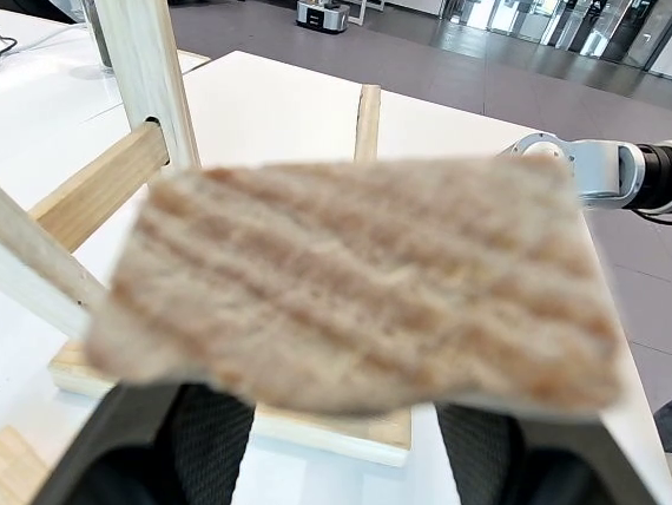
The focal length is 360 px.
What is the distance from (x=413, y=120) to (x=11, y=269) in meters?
0.65

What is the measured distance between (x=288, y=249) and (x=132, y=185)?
6.35 inches

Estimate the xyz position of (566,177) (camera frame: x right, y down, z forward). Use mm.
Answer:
(43, -14, 67)

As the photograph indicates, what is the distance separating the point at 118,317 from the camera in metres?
0.06

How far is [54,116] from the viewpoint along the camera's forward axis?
502mm

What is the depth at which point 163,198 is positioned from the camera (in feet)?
0.23

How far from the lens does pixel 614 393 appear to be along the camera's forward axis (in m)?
0.05

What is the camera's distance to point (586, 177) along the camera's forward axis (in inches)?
13.47

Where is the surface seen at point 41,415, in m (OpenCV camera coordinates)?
(-0.190, 0.105, 0.227)

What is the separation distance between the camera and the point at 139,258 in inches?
2.60

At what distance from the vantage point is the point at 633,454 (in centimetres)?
26.2

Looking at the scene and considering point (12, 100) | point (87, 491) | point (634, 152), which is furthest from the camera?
point (12, 100)

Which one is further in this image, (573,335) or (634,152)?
(634,152)

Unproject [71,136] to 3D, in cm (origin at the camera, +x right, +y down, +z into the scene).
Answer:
(-34.0, -14.9, 47.0)

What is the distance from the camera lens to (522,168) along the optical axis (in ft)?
0.23

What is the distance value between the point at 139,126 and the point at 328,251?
20.3cm

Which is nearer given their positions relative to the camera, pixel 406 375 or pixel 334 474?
pixel 406 375

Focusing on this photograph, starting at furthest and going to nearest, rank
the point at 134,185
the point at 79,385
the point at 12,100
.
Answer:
the point at 12,100, the point at 79,385, the point at 134,185

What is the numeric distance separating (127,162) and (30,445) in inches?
7.24

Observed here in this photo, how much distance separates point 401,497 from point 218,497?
19.9 centimetres

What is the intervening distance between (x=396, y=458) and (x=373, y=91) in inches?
8.80

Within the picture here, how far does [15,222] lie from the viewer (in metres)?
0.13

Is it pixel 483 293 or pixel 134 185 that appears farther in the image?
pixel 134 185
